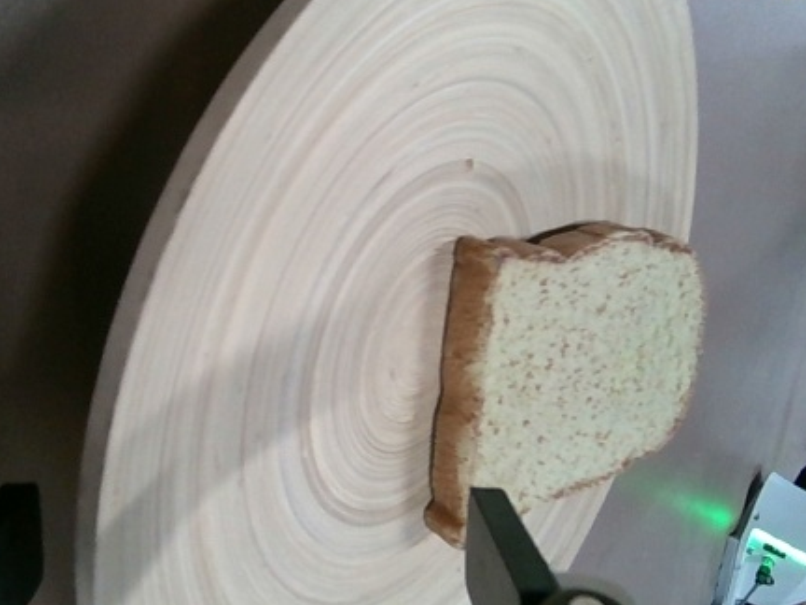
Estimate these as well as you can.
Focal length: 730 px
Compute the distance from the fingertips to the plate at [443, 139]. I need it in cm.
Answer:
I estimate 12.9 cm.
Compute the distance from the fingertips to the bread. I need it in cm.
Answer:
I estimate 17.0 cm.
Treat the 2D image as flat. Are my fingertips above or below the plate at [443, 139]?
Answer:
The fingertips appear below the plate at [443, 139] in the 2D image.
